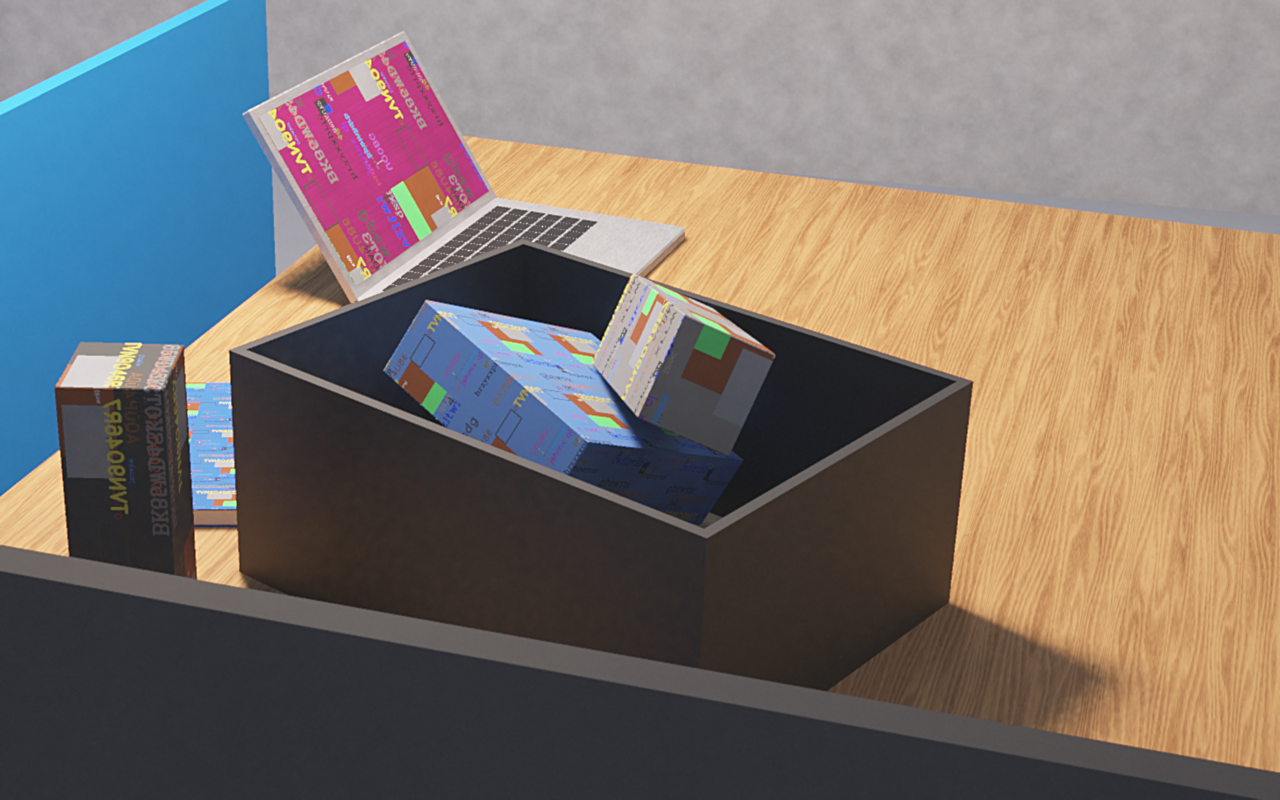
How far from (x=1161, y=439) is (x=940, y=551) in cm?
37.8

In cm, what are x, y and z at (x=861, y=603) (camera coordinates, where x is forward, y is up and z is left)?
(138.5, -13.3, -14.4)

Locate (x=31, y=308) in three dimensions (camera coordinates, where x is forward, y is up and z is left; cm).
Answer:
(205.0, 8.8, 58.7)

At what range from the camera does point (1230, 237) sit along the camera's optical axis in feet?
7.28

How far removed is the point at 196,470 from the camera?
63.25 inches

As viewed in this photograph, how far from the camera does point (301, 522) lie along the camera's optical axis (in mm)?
1435

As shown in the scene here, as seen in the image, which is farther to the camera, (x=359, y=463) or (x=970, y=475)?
(x=970, y=475)

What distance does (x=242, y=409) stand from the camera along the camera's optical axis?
1437 millimetres

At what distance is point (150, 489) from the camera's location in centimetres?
132.7

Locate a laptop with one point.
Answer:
(413, 181)

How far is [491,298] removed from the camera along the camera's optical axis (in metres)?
1.62

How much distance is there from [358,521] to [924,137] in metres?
3.61

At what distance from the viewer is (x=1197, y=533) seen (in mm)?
1603

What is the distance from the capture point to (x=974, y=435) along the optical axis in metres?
1.75

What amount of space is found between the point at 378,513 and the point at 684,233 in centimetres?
83.0

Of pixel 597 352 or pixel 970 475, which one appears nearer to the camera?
pixel 597 352

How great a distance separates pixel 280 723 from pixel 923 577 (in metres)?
0.68

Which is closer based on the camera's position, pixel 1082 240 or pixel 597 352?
pixel 597 352
